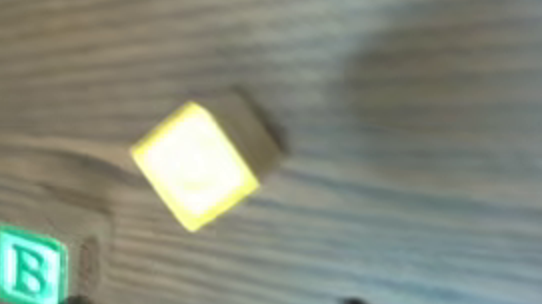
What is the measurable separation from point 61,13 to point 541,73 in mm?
162

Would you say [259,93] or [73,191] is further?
[73,191]

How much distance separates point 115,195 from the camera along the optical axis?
24.3 centimetres

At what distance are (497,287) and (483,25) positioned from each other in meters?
0.080

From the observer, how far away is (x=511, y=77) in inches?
7.53

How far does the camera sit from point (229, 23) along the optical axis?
0.212 meters

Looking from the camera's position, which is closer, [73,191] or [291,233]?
[291,233]

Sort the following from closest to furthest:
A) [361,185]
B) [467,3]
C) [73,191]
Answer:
[467,3] → [361,185] → [73,191]

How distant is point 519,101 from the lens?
192 millimetres

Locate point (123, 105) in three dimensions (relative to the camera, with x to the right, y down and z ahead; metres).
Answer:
(-0.054, -0.017, 0.233)

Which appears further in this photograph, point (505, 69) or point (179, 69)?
point (179, 69)

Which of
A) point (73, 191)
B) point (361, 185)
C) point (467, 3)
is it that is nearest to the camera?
point (467, 3)

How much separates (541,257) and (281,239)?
80mm

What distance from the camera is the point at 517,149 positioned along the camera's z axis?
19.6cm

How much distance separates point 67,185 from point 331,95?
0.364 ft

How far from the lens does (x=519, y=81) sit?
0.191 meters

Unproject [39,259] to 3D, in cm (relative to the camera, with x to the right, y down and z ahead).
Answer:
(-8.1, 3.7, 22.3)

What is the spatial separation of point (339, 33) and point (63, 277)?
0.125 meters

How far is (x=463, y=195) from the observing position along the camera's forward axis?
20.4cm

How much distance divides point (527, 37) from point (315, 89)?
63mm

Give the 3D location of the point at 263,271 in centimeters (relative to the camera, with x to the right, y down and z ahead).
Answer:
(-0.3, 4.1, 23.2)

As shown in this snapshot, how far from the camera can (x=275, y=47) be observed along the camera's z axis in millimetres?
210

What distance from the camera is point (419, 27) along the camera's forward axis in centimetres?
19.5
